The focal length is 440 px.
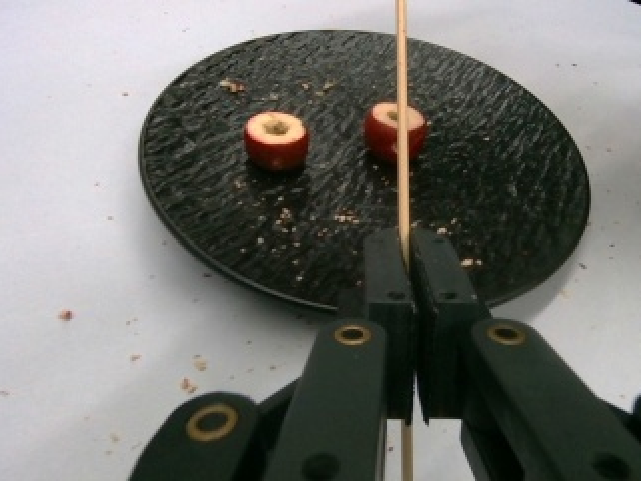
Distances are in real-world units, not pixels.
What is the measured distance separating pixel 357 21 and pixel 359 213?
219mm

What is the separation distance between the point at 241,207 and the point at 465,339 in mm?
130

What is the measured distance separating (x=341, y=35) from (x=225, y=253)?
0.604ft

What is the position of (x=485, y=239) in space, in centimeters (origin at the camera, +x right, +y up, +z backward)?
(7.0, 0.0, -17.7)

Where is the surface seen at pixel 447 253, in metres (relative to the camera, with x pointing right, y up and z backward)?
(0.027, -0.003, -0.089)

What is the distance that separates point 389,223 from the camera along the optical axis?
188mm

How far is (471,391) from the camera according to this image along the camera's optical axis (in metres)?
0.070

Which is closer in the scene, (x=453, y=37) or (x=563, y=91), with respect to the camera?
(x=563, y=91)

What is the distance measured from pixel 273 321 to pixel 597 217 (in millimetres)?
171

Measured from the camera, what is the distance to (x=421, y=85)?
0.258m

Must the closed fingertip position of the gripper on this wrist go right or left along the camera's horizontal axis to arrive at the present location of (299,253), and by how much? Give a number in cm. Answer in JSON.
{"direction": "left", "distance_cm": 2.7}

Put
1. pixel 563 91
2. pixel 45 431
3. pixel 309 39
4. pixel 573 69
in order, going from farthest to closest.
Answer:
pixel 573 69, pixel 563 91, pixel 309 39, pixel 45 431

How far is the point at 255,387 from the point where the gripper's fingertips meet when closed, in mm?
70

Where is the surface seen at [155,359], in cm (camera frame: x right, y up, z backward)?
(-5.7, -4.1, -15.5)

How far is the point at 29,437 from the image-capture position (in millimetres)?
138

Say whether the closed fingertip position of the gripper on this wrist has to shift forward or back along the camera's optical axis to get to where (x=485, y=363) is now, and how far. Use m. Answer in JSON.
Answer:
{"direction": "back", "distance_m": 0.050}

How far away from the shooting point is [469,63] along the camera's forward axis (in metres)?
0.262

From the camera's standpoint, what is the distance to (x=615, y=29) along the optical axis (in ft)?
1.207

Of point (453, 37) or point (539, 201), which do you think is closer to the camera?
point (539, 201)

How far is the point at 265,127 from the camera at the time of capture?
0.201 m

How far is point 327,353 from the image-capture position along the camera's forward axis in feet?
0.219

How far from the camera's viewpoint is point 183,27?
31.5cm

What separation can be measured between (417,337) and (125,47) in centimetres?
29.4

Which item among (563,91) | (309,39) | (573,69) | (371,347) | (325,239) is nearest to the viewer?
(371,347)

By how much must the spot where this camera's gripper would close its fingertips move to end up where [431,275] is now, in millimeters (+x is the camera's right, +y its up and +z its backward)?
(2, 1, 30)

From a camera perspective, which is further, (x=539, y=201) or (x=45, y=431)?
(x=539, y=201)

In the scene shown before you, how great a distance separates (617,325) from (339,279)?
118 mm
